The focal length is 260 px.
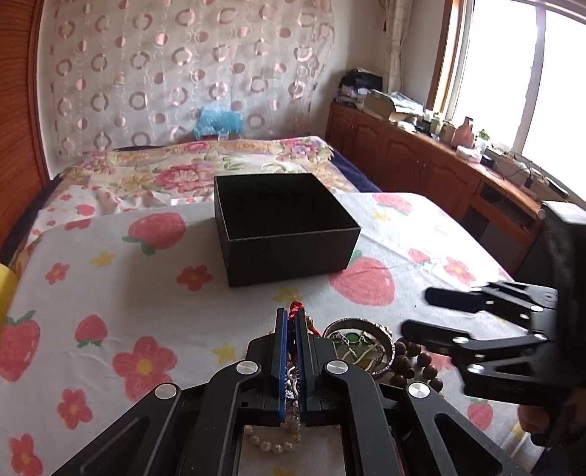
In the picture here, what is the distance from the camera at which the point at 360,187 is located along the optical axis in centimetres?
114.7

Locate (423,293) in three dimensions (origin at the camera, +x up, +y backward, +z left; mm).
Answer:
(-61, -267, -149)

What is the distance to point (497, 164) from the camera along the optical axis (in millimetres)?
1201

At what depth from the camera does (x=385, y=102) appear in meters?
1.56

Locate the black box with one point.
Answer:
(283,228)

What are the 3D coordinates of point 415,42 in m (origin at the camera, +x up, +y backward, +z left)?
(1.619, -1.520, -1.001)

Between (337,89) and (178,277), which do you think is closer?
(178,277)

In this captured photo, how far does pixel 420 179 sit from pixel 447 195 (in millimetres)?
222

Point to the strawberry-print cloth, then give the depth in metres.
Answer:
(130, 302), 0.203 metres

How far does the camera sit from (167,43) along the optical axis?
1324 millimetres

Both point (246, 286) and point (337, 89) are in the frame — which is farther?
point (337, 89)

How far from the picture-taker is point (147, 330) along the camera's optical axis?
7.29 inches

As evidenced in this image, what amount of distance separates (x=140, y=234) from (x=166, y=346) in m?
0.16

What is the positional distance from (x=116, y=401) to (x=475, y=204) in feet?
4.87

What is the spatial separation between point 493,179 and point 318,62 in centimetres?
161.9

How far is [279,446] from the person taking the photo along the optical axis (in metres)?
0.13

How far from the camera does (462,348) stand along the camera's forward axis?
123 millimetres

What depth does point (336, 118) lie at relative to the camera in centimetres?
209.1

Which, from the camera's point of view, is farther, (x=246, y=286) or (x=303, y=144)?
(x=303, y=144)
